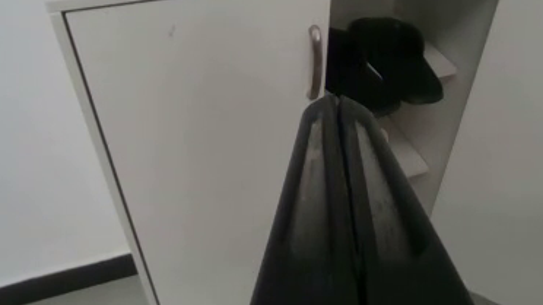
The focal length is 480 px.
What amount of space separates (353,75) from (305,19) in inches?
8.44

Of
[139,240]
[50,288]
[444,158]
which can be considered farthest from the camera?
[50,288]

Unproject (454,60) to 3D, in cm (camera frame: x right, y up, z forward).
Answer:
(29.5, 14.8, 75.2)

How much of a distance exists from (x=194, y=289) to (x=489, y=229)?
528mm

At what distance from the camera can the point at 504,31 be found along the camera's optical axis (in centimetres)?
62.4

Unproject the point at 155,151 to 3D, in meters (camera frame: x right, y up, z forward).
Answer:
(-0.134, 0.002, 0.567)

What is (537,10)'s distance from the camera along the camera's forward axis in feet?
1.934

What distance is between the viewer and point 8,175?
90.3 cm

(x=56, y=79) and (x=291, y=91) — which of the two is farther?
(x=56, y=79)

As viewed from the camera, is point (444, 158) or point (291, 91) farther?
point (444, 158)

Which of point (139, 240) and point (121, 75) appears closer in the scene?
point (121, 75)

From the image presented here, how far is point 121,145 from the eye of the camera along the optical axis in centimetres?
54.5

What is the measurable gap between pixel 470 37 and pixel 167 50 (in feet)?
1.513

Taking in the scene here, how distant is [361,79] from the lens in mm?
706

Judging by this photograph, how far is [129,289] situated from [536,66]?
96.8cm

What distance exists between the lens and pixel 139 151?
21.96 inches

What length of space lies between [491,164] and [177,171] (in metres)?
0.504

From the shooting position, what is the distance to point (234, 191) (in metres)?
0.659

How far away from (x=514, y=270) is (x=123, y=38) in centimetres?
80.6

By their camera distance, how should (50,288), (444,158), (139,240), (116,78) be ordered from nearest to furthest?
(116,78) → (139,240) → (444,158) → (50,288)

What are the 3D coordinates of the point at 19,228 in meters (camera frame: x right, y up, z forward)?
(-0.500, -0.150, 0.993)

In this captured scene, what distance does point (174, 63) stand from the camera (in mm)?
500

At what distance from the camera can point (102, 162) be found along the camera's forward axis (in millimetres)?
546
